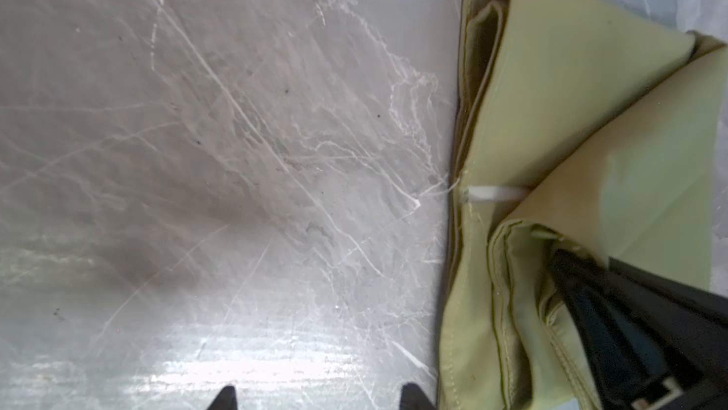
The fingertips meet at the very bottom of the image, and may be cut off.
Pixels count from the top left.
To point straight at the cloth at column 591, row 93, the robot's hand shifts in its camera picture up.
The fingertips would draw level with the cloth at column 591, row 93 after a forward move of 138 mm.
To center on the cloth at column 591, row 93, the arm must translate right.
